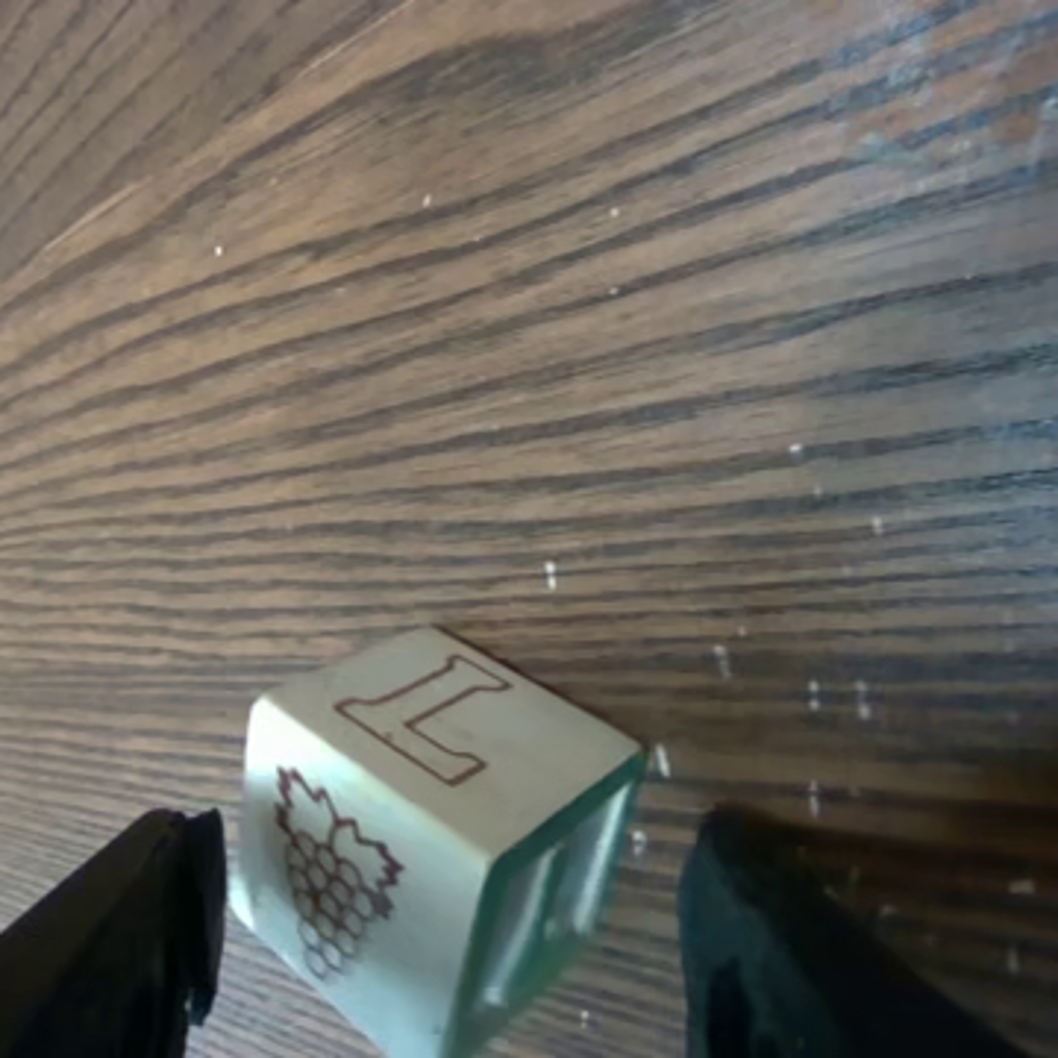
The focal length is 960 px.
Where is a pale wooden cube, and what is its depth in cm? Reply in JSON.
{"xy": [436, 780], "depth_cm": 9.0}
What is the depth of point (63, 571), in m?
0.18
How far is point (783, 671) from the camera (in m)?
0.09
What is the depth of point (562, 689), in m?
0.11
